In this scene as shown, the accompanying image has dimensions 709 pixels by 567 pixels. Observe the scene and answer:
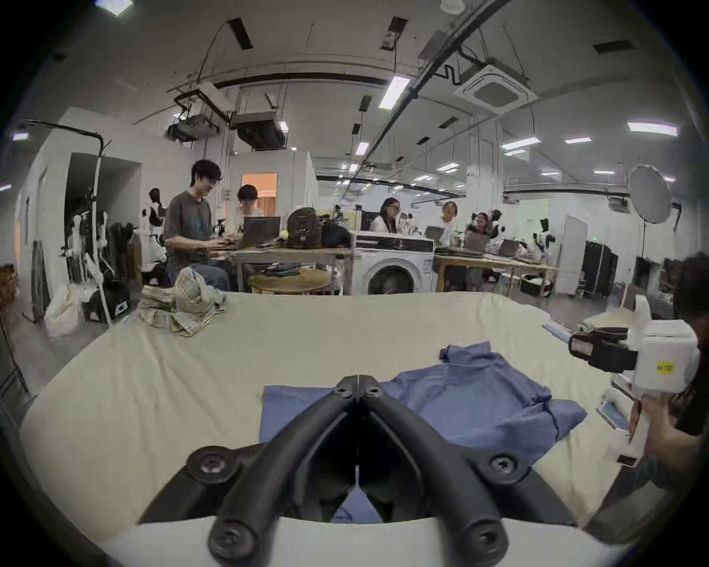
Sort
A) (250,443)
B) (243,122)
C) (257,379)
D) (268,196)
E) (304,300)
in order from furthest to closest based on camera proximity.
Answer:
(268,196), (243,122), (304,300), (257,379), (250,443)

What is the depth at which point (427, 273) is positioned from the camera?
4.909 ft

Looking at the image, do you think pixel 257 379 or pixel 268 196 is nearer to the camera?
pixel 257 379

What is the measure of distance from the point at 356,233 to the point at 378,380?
1087mm

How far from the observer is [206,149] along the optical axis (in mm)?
4044

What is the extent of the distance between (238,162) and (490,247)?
644.3 centimetres

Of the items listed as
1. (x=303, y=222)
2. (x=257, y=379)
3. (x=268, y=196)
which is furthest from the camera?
(x=268, y=196)

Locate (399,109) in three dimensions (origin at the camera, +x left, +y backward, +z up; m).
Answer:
(-0.981, -3.525, 3.861)

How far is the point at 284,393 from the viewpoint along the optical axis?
378 mm

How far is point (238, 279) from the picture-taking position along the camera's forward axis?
5.098 ft

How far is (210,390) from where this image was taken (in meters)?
0.341

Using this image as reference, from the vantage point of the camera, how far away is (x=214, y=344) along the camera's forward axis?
0.501m

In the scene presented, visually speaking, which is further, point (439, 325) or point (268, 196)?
point (268, 196)

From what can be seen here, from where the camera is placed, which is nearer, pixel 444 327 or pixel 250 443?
pixel 250 443

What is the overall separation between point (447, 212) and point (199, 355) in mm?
2606

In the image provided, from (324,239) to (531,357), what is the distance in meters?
1.362

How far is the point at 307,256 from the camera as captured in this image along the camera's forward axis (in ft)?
4.472

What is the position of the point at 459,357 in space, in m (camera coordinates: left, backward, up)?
(-0.276, -0.493, -0.194)

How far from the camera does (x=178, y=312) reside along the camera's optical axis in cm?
55.0

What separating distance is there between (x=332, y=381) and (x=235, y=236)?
4.241 ft

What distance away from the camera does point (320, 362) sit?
501 mm

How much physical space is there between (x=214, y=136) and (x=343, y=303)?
643.6cm

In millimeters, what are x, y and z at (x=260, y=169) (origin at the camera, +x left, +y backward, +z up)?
(2734, -5118, 3321)
